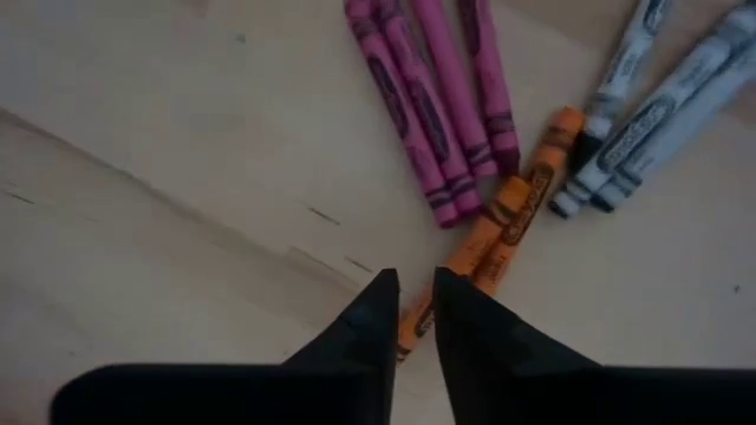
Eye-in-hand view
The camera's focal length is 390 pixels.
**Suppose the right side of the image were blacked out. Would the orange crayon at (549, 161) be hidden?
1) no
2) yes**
2)

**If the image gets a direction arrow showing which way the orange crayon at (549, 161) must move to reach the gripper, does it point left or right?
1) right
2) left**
2)

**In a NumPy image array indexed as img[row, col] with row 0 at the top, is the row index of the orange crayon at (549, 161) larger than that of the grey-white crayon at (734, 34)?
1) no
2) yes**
2)

